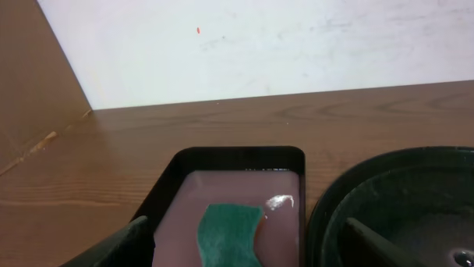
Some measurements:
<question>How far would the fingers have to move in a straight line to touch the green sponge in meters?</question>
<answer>roughly 0.182m</answer>
